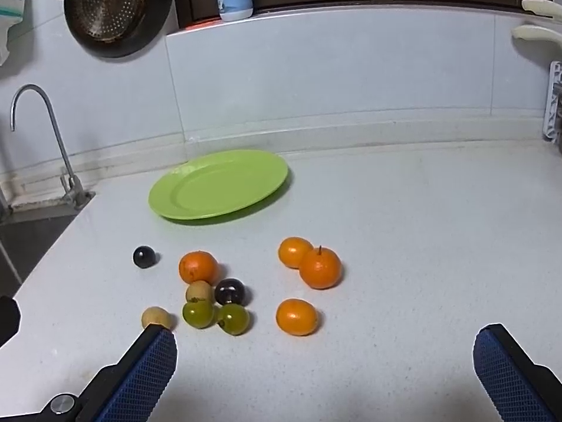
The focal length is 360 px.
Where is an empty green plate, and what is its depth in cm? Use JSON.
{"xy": [218, 185], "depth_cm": 54.9}
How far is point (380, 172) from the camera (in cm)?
55.2
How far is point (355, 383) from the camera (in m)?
0.26
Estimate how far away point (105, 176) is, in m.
0.65
